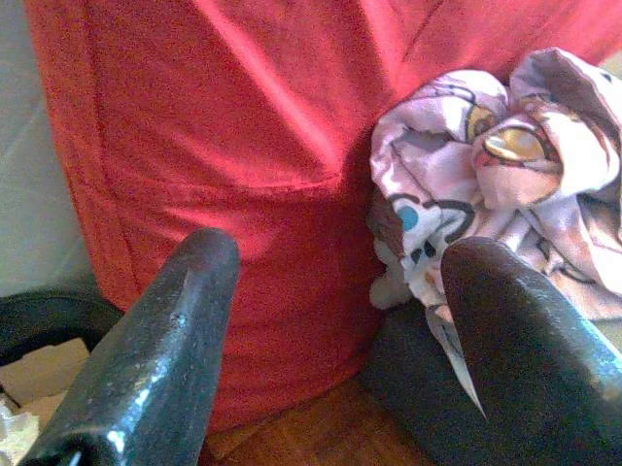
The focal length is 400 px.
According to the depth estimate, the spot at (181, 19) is 221 mm from the camera.
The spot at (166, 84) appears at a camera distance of 252 mm.
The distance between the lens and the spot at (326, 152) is 387 mm.
